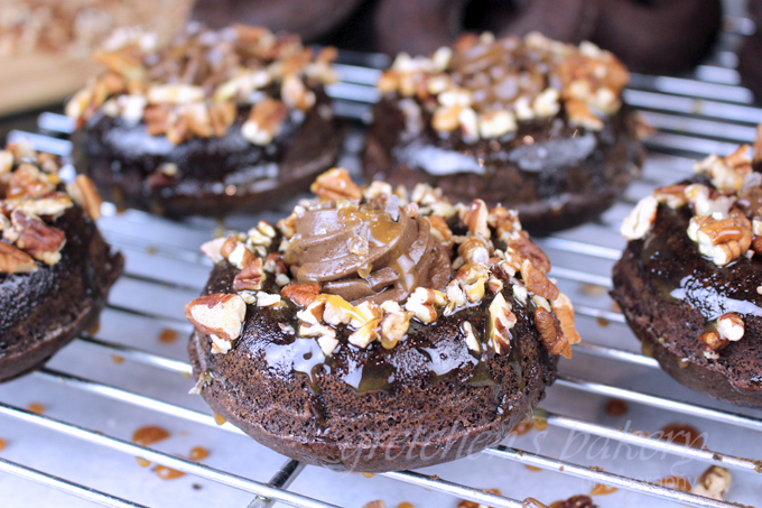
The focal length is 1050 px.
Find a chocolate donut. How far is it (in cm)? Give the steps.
Location: (380, 328)
Edges: (192, 338), (572, 317)
Span in pixels = sqrt((572 - 192)^2 + (338 - 317)^2) = 381 px
Physical span: about 8.6 cm
Distance from the camera = focal length * physical span / span in pixels = 1050 * 8.6 / 381 = 23.7 cm
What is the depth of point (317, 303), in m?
0.233
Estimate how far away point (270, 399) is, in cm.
23.8
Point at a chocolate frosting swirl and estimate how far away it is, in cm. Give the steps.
Location: (366, 252)
Edges: (290, 243), (449, 264)
Span in pixels = sqrt((449 - 290)^2 + (264 - 243)^2) = 160 px
Physical span: about 3.7 cm
Distance from the camera = focal length * physical span / span in pixels = 1050 * 3.7 / 160 = 24.3 cm
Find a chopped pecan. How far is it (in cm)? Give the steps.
Location: (722, 237)
Edges: (688, 233), (751, 240)
Span in pixels = sqrt((751 - 688)^2 + (240 - 233)^2) = 63 px
Physical span: about 1.5 cm
Distance from the camera = focal length * physical span / span in pixels = 1050 * 1.5 / 63 = 25.0 cm
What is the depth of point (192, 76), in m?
0.328
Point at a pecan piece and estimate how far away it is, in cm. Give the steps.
Location: (501, 324)
Edges: (499, 293), (502, 353)
Span in pixels = sqrt((502 - 499)^2 + (353 - 293)^2) = 60 px
Physical span: about 1.4 cm
Distance from the camera = focal length * physical span / span in pixels = 1050 * 1.4 / 60 = 24.5 cm
